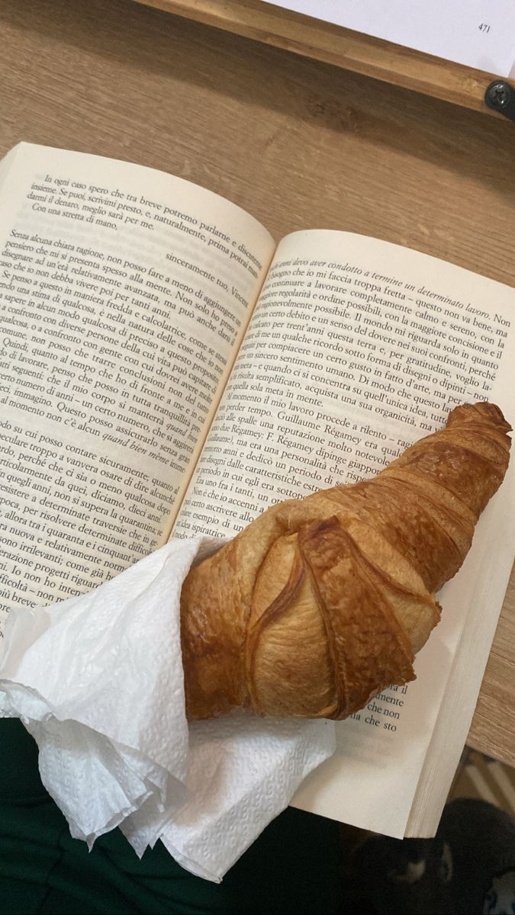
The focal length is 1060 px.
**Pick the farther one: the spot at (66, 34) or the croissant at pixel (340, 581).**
The spot at (66, 34).

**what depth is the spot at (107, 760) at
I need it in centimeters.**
37.6 cm.

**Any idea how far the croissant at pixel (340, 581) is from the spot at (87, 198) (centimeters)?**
20.3 cm.

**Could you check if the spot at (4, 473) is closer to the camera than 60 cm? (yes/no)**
Yes.

